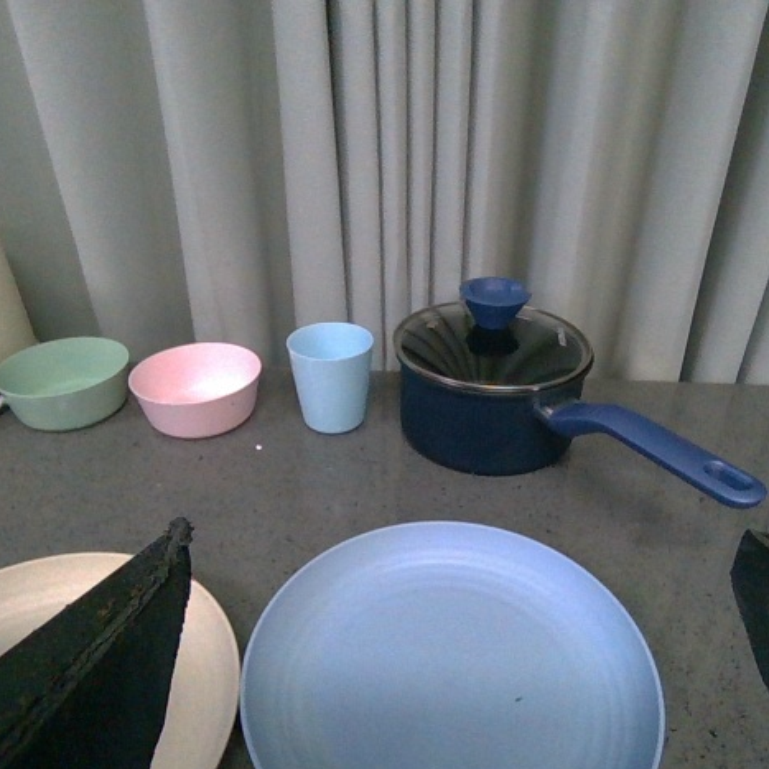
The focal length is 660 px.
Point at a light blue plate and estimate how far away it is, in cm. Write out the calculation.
Pixel: (437, 654)
Opposite edges: (246, 656), (651, 656)
Size in pixels = 651 - 246 = 405 px
Actual size ≈ 22.2 cm
Depth = focal length × actual size / size in pixels = 660 × 22.2 / 405 = 36.2 cm
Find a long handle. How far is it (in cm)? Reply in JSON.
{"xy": [733, 486], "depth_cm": 37.3}
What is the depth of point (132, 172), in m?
0.629
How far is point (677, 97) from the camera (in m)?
0.566
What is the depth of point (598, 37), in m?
0.534
